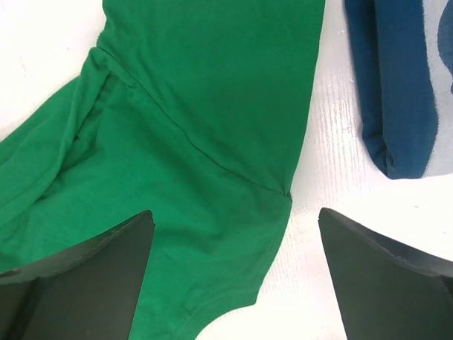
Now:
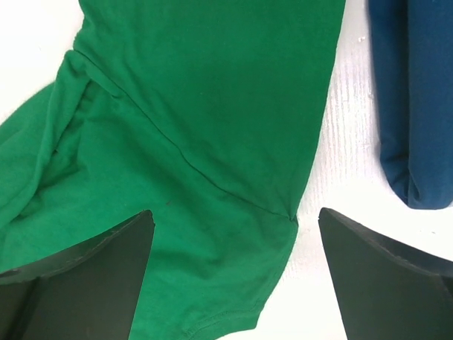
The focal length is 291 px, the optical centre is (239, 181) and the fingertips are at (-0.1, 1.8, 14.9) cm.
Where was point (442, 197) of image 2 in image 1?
[415, 164]
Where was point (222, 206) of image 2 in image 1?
[222, 182]
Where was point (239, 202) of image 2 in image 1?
[238, 179]
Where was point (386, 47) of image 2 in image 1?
[361, 38]
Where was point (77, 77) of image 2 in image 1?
[99, 70]
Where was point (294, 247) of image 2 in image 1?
[290, 222]
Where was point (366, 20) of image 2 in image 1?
[344, 16]
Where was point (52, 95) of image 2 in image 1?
[77, 87]
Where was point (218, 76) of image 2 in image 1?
[218, 67]
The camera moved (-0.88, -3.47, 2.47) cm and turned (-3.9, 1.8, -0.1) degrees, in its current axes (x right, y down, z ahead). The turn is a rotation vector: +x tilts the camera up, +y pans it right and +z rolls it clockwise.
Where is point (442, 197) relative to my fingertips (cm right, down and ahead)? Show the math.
In image 1: (415, 164)
Lens distortion: small
Corrected for the turn = (415, 164) rotated by (3.9, -1.8, 0.1) degrees = (404, 145)
Parallax in y = 145 - 197 = -52 px
Pixels from centre = 145 - 181 = -36 px
Depth = (focal length × move down - pixels from centre × move ahead) / parallax = (291 × (-3.47) - (-36) × 2.47) / (-52) = (-1009.77 - (-88.92)) / (-52) = -920.85 / (-52) = 17.7 cm
Right of the camera ≈ 12.6 cm
Down from the camera ≈ 1.0 cm
Offset = (right, down, depth) - fingertips = (12.6, 1.0, 17.7) - (-0.1, 1.8, 14.9) = (12.7, -0.8, 2.8) cm
Between the fingers? no
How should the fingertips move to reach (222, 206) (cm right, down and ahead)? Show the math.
In image 1: (222, 182)
Lens distortion: small
Corrected for the turn = (222, 182) rotated by (3.9, -1.8, 0.1) degrees = (213, 162)
Parallax in y = 162 - 206 = -44 px
Pixels from centre = 162 - 181 = -19 px
Depth = (focal length × move down - pixels from centre × move ahead) / parallax = (291 × (-3.47) - (-19) × 2.47) / (-44) = (-1009.77 - (-46.93)) / (-44) = -962.84 / (-44) = 21.9 cm
Right of the camera = (x - centre x) × depth / focal length = (222 - 239) × 21.9 / 291 = -1.3 cm
Down from the camera = (y - centre y) × depth / focal length = (206 - 181) × 21.9 / 291 = 1.9 cm
Offset = (right, down, depth) - fingertips = (-1.3, 1.9, 21.9) - (-0.1, 1.8, 14.9) = (-1.2, 0.1, 7.0) cm
Between the fingers? no
